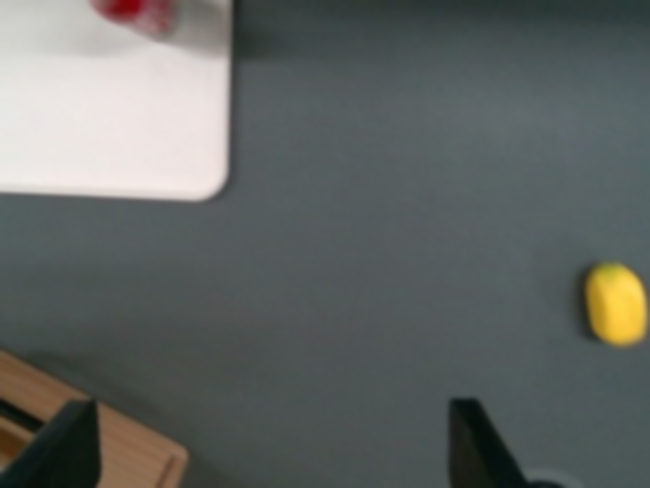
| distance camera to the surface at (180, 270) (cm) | 61.4 |
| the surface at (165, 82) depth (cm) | 57.4 |
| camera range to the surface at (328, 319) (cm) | 62.8 |
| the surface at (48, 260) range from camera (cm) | 60.9 |
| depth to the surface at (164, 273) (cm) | 61.4 |
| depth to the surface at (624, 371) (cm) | 64.7 |
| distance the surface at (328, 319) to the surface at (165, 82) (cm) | 29.3 |
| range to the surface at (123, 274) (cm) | 61.4 |
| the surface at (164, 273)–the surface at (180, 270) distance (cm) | 1.8 |
